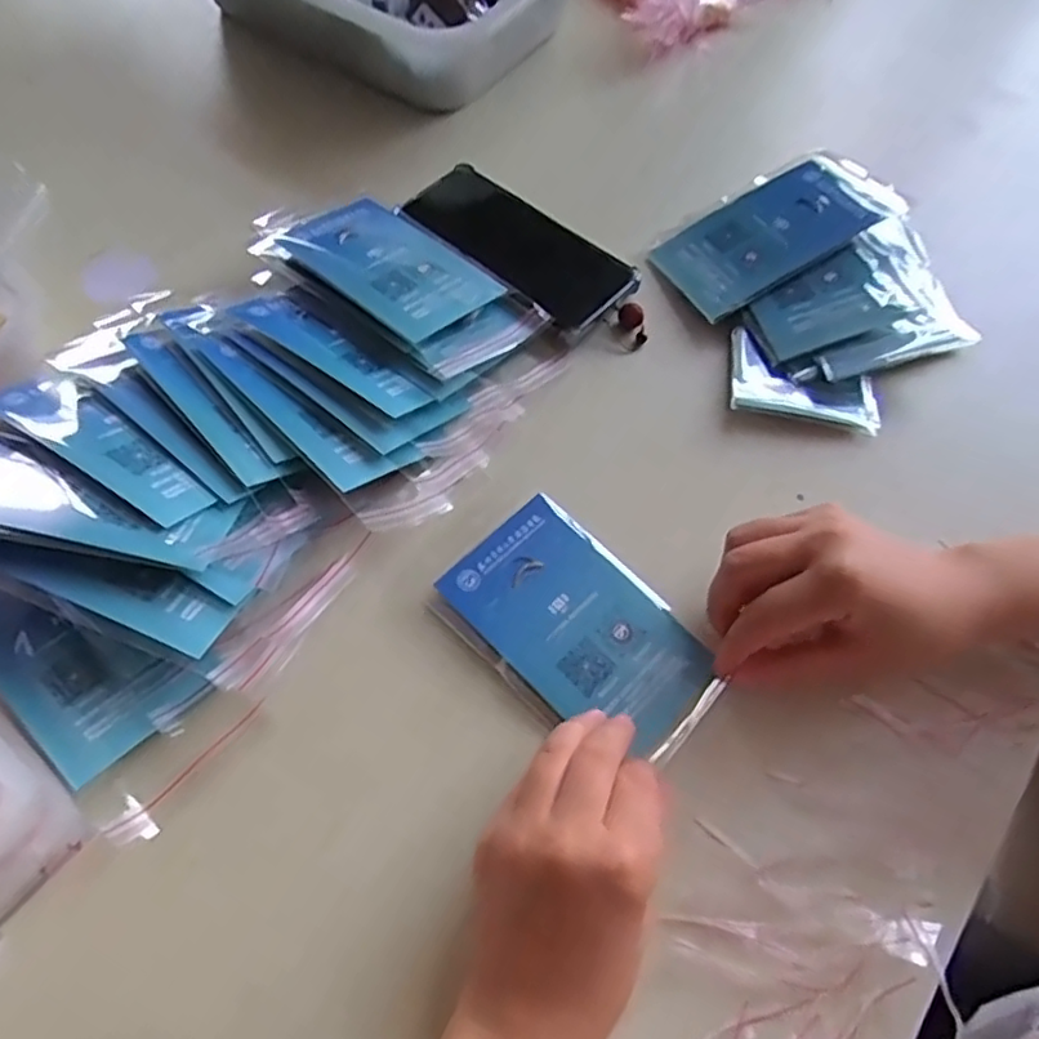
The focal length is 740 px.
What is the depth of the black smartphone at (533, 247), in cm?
49.7
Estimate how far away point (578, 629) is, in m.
0.378
